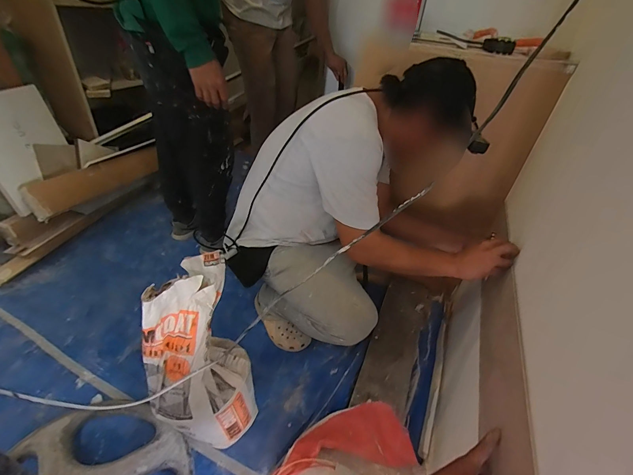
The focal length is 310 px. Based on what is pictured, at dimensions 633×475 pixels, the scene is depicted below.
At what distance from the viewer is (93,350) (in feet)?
3.320

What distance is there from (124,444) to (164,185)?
3.108ft

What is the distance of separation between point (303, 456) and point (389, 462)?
0.729 ft

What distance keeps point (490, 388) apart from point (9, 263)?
167.0 centimetres

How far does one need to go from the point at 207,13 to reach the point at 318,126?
1.392ft

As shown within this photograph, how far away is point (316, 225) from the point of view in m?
0.861

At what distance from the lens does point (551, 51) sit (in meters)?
0.823

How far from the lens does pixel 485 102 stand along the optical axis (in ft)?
2.882

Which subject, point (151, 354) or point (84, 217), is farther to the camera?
point (84, 217)

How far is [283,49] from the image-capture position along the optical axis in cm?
140.6

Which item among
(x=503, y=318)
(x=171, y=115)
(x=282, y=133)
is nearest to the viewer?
(x=503, y=318)

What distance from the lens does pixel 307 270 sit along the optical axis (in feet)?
2.644

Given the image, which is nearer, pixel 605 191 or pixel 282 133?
pixel 605 191

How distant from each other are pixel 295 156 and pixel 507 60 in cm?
61.7

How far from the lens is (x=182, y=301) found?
632mm

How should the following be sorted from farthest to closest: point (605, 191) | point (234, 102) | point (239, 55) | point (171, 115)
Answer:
point (234, 102) → point (239, 55) → point (171, 115) → point (605, 191)

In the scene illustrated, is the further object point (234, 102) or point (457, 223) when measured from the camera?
point (234, 102)

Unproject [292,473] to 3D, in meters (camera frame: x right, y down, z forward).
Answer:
(-0.060, 0.580, 0.759)

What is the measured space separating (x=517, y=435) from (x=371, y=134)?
0.586m

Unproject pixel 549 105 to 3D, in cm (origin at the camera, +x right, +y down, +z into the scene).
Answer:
(61.6, -35.0, 81.6)

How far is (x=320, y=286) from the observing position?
30.80 inches

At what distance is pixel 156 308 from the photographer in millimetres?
574

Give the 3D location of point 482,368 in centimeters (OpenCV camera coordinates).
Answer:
(37.5, 29.5, 69.6)
